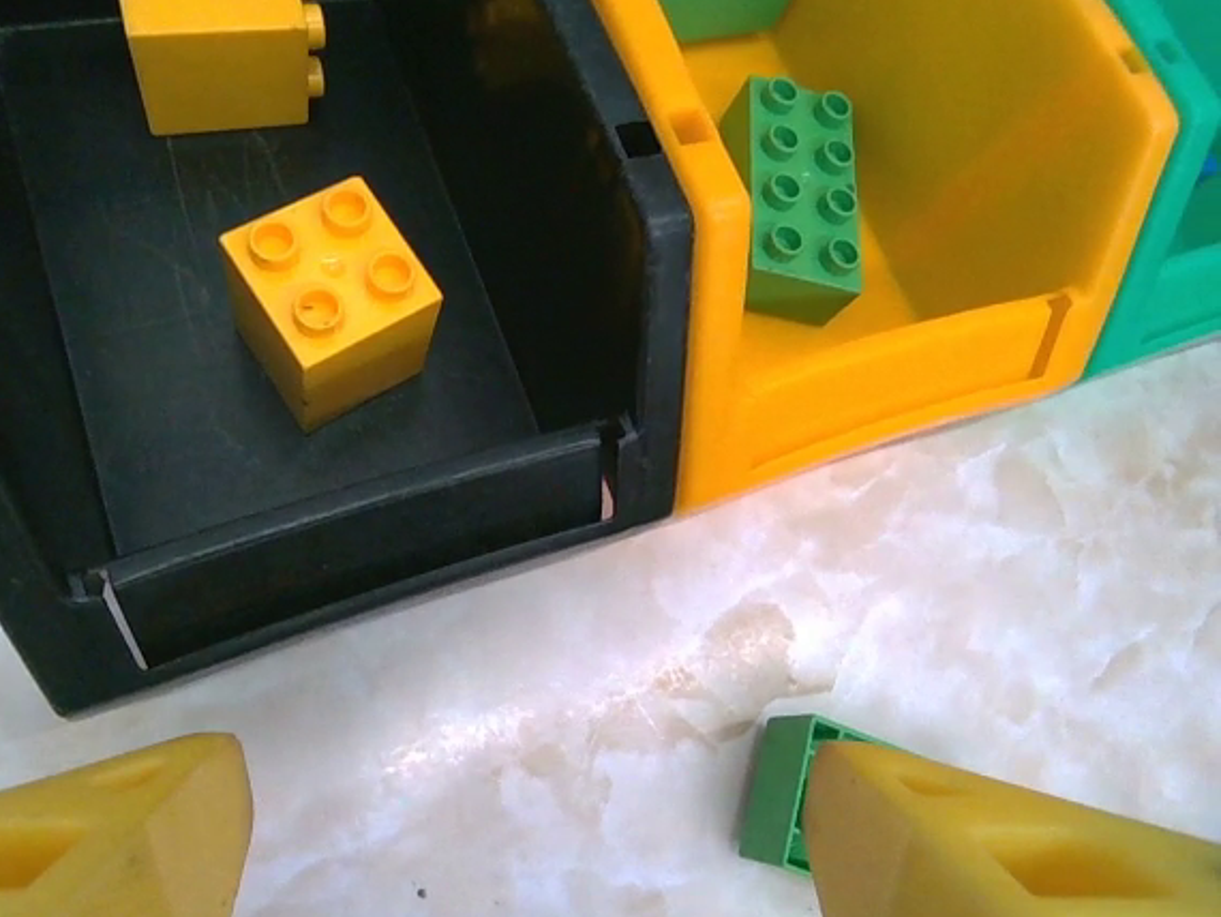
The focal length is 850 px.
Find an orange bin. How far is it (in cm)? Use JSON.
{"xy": [1014, 118], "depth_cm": 20.1}
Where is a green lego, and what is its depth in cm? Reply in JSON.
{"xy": [785, 133], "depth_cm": 22.5}
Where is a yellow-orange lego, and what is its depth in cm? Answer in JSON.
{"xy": [333, 296], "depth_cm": 15.8}
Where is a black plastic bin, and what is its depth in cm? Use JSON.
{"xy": [146, 521], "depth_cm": 17.9}
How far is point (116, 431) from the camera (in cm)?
18.3
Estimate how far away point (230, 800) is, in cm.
8.9
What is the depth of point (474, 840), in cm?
17.7
